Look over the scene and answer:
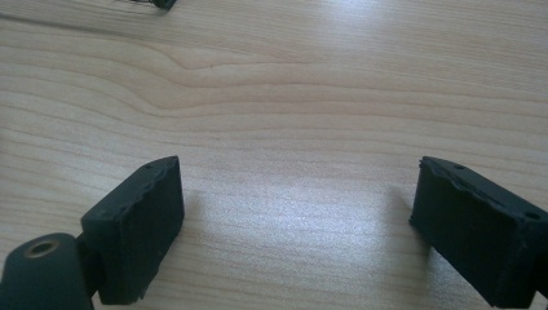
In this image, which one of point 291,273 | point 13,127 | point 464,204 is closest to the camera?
point 464,204

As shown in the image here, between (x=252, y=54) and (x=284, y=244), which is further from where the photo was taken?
(x=252, y=54)

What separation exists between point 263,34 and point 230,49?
0.020 meters

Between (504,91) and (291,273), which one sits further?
(504,91)

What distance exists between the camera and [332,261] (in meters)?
0.095

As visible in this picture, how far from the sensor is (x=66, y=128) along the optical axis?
0.396 feet

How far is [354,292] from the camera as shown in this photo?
91 mm

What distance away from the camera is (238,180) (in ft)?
0.359

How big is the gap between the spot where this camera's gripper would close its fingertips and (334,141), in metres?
0.021

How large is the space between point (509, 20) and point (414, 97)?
8.3cm

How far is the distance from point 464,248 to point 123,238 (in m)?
0.080

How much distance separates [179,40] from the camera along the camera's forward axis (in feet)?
0.480

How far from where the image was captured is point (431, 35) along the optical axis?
14.7 centimetres

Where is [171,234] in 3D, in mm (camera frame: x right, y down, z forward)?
(-30, 24, 84)

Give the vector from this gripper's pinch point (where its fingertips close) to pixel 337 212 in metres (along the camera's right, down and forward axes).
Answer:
(0.015, 0.015, -0.009)

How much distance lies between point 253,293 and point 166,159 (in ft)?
0.168

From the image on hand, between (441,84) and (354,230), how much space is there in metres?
0.084

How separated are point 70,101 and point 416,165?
6.06 inches

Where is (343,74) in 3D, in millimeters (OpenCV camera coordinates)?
(33, -39, 135)

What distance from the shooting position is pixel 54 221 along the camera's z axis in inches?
3.99

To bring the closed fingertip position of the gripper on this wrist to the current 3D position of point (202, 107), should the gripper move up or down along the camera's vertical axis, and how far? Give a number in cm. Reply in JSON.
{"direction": "up", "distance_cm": 2.7}

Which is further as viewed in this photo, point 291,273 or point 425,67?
point 425,67

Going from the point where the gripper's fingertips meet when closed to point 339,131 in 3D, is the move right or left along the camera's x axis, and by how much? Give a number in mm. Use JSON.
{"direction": "right", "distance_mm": 19}

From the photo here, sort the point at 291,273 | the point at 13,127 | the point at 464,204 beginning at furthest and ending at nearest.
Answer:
the point at 13,127
the point at 291,273
the point at 464,204

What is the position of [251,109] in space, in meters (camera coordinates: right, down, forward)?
(-0.010, -0.020, 0.125)

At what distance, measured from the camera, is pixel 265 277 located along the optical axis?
93mm

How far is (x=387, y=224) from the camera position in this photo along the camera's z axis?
10.1 centimetres
